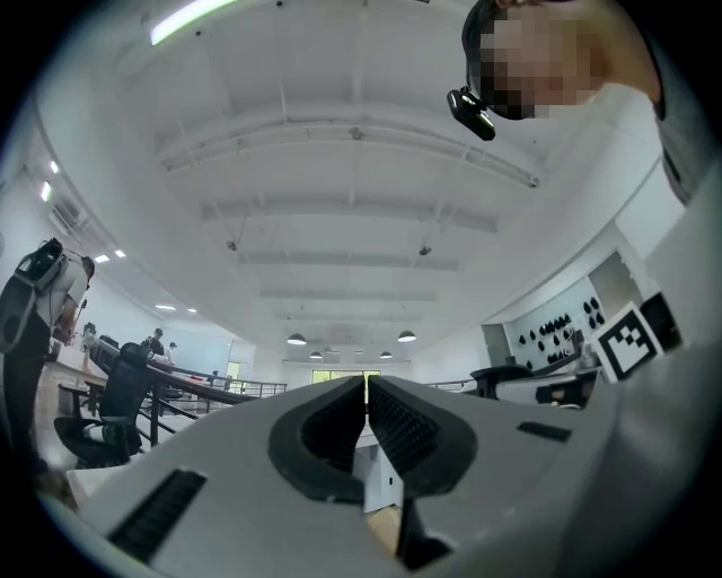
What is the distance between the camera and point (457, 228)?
around 10.0 feet
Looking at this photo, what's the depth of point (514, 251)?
around 9.2 feet
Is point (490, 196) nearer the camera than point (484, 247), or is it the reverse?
point (490, 196)
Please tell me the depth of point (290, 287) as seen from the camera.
around 15.2 feet
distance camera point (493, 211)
around 8.5 feet
